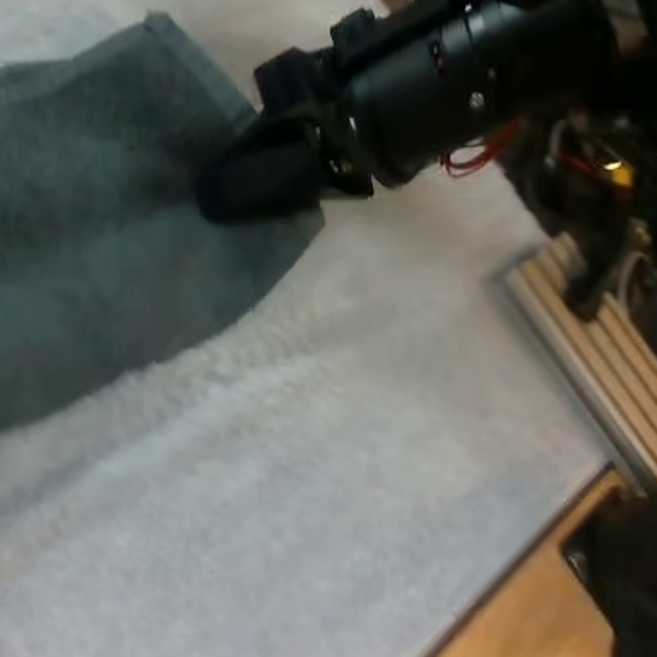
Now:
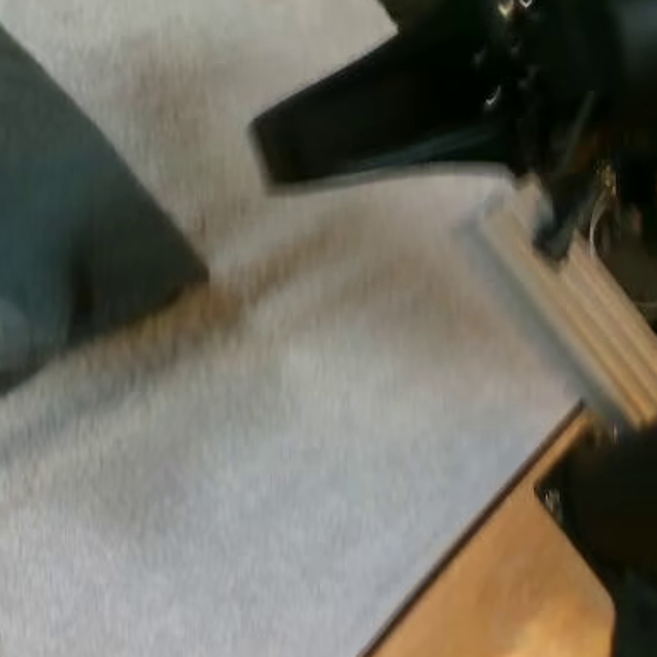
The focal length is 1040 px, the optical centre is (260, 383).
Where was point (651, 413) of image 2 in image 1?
out of view
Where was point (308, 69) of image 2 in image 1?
hidden
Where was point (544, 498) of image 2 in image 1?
[569, 558]
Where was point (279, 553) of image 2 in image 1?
[301, 603]
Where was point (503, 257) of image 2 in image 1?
[535, 314]
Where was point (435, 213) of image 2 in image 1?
[468, 267]
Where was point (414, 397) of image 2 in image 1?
[441, 451]
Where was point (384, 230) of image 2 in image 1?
[416, 283]
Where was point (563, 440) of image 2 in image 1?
[589, 499]
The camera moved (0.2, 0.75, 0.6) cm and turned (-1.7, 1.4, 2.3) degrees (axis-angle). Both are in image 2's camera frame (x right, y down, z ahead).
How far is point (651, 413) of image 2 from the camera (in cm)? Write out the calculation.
Match in image 1: out of view, so can't triangulate
Estimated depth: about 59.7 cm
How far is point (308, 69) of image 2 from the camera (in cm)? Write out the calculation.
Match in image 1: hidden, so can't triangulate
Estimated depth: about 58.1 cm
